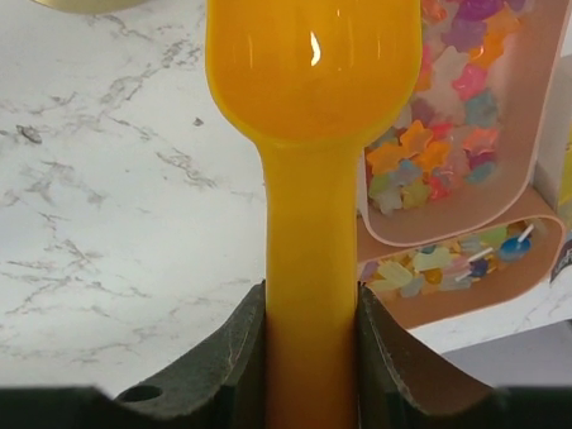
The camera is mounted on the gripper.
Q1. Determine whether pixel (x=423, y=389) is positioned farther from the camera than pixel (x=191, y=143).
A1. no

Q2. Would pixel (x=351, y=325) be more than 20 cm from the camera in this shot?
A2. no

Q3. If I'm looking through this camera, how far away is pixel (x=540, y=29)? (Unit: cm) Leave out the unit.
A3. 22.9

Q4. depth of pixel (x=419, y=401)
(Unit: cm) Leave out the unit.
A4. 6.2

